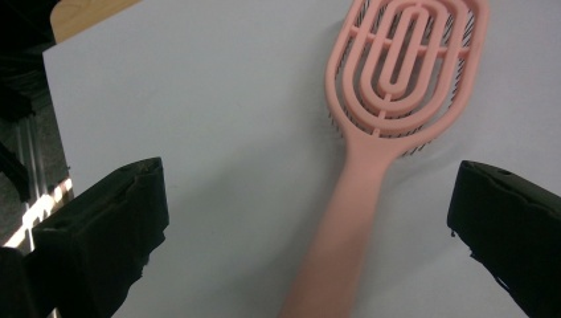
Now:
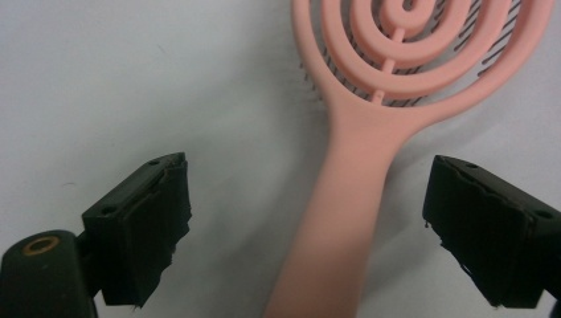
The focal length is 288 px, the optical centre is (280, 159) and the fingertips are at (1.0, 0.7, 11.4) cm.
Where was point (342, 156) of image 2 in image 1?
[351, 171]
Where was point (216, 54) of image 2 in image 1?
[274, 110]
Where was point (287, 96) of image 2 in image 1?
[319, 135]
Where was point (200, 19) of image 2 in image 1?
[265, 88]
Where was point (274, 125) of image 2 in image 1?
[310, 154]
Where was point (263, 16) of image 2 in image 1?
[306, 87]
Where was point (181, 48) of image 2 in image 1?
[251, 106]
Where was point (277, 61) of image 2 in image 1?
[313, 114]
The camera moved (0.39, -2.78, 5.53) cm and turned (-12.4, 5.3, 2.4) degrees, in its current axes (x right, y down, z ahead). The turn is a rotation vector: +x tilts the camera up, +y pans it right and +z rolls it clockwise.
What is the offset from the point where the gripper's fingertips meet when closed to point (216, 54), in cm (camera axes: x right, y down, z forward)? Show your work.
In image 1: (274, 110)
Lens distortion: small
With the camera's turn undone = (274, 110) rotated by (12.4, -5.3, -2.4) degrees = (242, 43)
Shift in x = 242 - 216 = 26 px
Pixels from centre = 242 - 280 = -38 px
Depth = (focal length × move right - pixels from centre × move ahead) / shift = (288 × 0.39 - (-38) × 5.53) / 26 = (112.32 - (-210.14)) / 26 = 322.46 / 26 = 12.4 cm
Right of the camera = (x - centre x) × depth / focal length = (216 - 280) × 12.4 / 288 = -2.8 cm
Down from the camera = (y - centre y) × depth / focal length = (54 - 159) × 12.4 / 288 = -4.5 cm
From the fingertips = (right, down, depth) - fingertips = (-2.8, -4.5, 12.4) - (1.0, 0.7, 11.4) = (-3.8, -5.2, 1.0) cm
Is that point where the fingertips would close? no
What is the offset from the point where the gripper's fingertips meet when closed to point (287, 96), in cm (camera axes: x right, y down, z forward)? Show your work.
In image 1: (319, 135)
Lens distortion: small
With the camera's turn undone = (319, 135) rotated by (12.4, -5.3, -2.4) degrees = (291, 69)
Shift in y = 69 - 96 = -27 px
Pixels from centre = 69 - 159 = -90 px
Depth = (focal length × move down - pixels from centre × move ahead) / shift = (288 × (-2.78) - (-90) × 5.53) / (-27) = (-800.64 - (-497.7)) / (-27) = -302.94 / (-27) = 11.2 cm
Right of the camera = (x - centre x) × depth / focal length = (287 - 280) × 11.2 / 288 = 0.3 cm
Down from the camera = (y - centre y) × depth / focal length = (96 - 159) × 11.2 / 288 = -2.4 cm
From the fingertips = (right, down, depth) - fingertips = (0.3, -2.4, 11.2) - (1.0, 0.7, 11.4) = (-0.7, -3.1, -0.2) cm
Is that point where the fingertips would close? no
